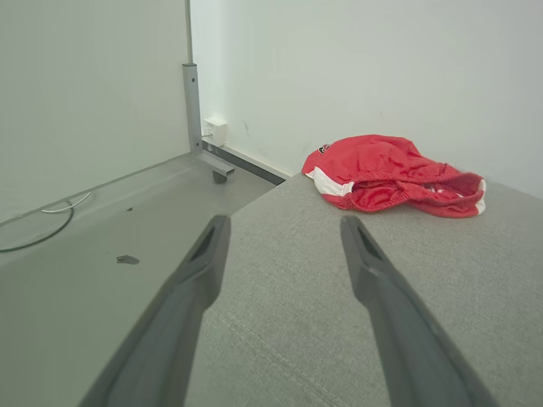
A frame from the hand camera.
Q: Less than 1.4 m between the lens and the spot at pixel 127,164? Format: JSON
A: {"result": true}
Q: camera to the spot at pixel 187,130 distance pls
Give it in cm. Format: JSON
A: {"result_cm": 94.5}
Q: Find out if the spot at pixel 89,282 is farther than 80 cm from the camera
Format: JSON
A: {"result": false}
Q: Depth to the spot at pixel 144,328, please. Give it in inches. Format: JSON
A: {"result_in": 2.5}
